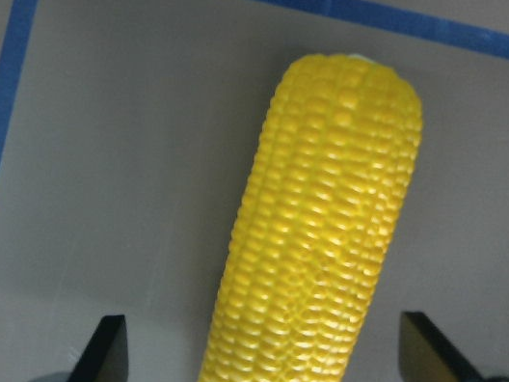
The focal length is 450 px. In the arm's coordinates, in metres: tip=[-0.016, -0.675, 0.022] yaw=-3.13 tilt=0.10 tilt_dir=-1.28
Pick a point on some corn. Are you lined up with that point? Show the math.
Corn: pixel (330, 178)
Where the gripper would land: (258, 323)
Error right in the picture ≈ 0.021 m
Error up in the picture ≈ 0.053 m
Picture right, in the arm's axes = (cos(yaw), sin(yaw)) = (cos(-3.13), sin(-3.13)) = (-1.000, -0.012)
Picture up, in the arm's axes = (-sin(yaw), cos(yaw)) = (0.012, -1.000)
Move = error right * picture right + error up * picture up = 0.021 * (-1.000, -0.012) + 0.053 * (0.012, -1.000) = (-0.020, -0.053) m
New position = tip + move = (-0.016, -0.675) + (-0.020, -0.053) = (-0.036, -0.728) m
Length of the move = sqrt((-0.020)^2 + (-0.053)^2) = 0.057 m
Lined up (within 0.02 m)? 0.057 >= 0.02, so no
